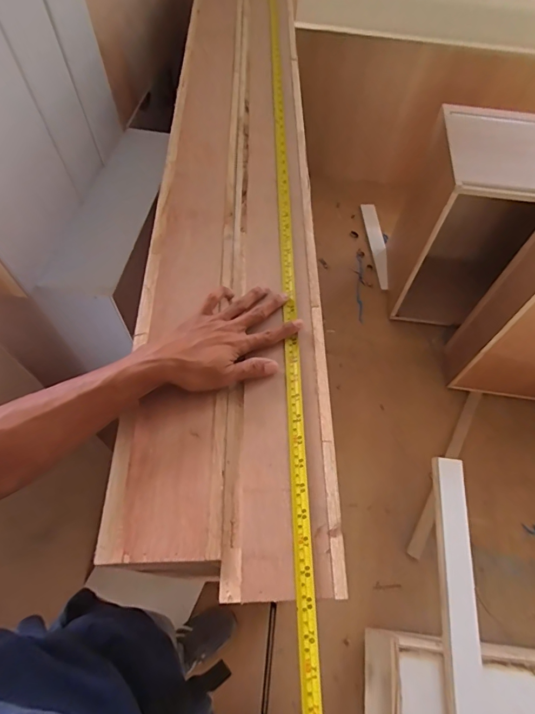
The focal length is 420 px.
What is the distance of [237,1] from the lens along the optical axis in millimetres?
934

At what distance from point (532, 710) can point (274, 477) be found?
3.081ft

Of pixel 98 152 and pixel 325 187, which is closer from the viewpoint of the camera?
pixel 98 152

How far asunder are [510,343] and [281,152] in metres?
0.93

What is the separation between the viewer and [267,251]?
0.60 m

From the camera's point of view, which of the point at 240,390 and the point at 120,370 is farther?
the point at 240,390

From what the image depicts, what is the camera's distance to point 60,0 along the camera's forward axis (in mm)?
714

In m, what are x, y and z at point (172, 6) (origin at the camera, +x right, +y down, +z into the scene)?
(-0.260, -0.960, 1.104)

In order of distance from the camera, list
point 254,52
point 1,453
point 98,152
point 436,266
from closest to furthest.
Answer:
point 1,453 → point 254,52 → point 98,152 → point 436,266

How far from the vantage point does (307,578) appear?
0.40 metres

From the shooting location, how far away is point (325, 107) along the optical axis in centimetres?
162.8

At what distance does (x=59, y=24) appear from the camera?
728mm

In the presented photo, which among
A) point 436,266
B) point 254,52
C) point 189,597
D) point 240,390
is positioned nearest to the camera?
point 240,390

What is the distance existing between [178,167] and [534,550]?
145.3 cm

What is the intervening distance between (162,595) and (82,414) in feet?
3.21

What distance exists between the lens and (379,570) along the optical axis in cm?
126.4

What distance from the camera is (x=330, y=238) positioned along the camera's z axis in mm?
1835

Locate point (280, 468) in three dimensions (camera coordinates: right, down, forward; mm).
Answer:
(14, 119, 452)

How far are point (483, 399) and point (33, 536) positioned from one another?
4.632 ft

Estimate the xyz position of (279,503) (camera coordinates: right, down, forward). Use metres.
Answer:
(0.013, 0.151, 0.435)

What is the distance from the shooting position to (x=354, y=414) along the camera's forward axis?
4.796ft

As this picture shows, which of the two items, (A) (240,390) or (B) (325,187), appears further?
(B) (325,187)

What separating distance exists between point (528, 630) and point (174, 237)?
1371 millimetres
